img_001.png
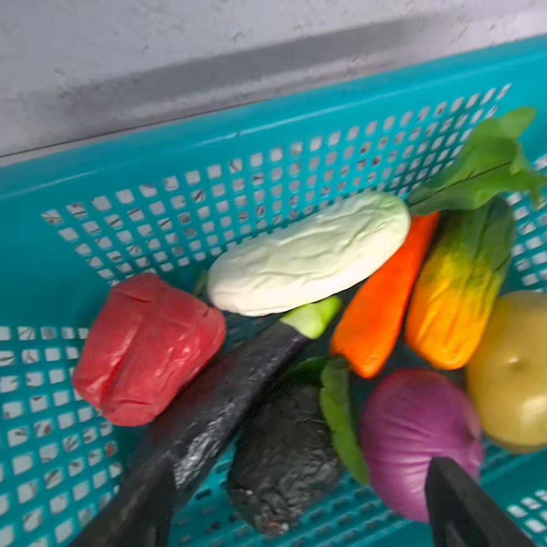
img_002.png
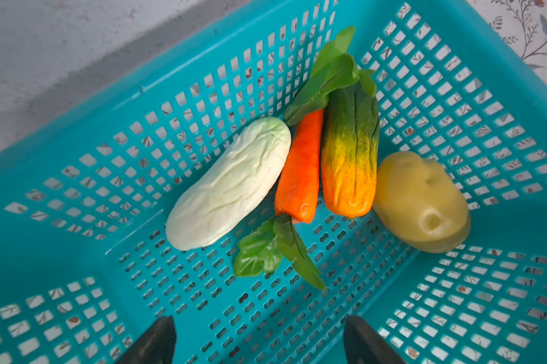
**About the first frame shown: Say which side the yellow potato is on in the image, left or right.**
right

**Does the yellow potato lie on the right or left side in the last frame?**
right

